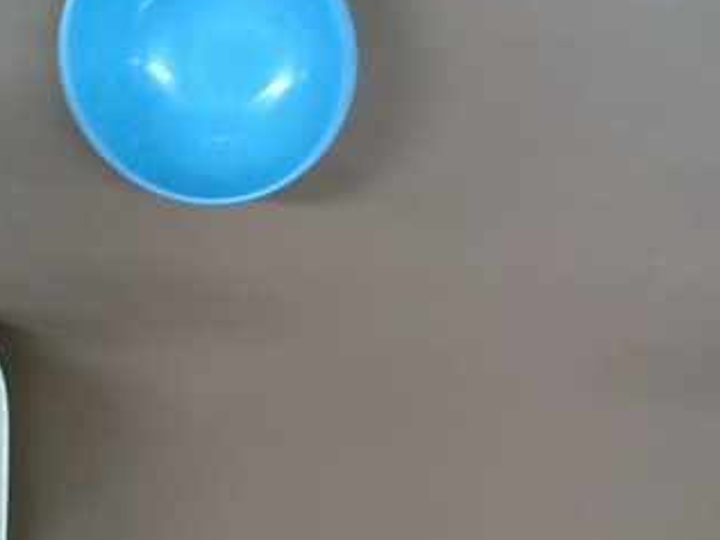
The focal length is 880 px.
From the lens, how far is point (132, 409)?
20.24 inches

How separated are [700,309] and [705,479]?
0.349ft

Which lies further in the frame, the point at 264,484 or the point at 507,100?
the point at 264,484

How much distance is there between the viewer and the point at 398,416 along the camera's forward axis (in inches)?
20.07

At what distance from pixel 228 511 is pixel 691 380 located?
0.927ft

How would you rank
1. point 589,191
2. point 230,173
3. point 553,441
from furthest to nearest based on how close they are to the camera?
point 553,441
point 589,191
point 230,173

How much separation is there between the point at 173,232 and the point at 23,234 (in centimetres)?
8.4

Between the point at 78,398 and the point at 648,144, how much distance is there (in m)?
0.35

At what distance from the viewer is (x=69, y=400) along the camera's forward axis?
20.24 inches

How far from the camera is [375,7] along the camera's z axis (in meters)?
0.45

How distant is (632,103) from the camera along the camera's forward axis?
0.46 meters

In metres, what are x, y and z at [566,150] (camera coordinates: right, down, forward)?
(0.109, -0.063, 0.465)

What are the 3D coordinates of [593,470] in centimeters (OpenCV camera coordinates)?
(13.7, 11.8, 51.5)

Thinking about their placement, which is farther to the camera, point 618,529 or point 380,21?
point 618,529

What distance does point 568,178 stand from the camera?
0.47m

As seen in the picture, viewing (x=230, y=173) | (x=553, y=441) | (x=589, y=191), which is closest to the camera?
(x=230, y=173)

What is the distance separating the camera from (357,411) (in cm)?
51.0

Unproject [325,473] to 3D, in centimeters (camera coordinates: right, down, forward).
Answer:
(-2.0, 12.0, 52.1)

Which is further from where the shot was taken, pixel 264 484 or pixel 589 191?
pixel 264 484

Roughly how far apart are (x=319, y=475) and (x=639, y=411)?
190 millimetres

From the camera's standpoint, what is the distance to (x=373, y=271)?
1.597ft

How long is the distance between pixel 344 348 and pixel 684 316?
191 mm

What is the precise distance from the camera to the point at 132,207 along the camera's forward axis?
1.581 ft
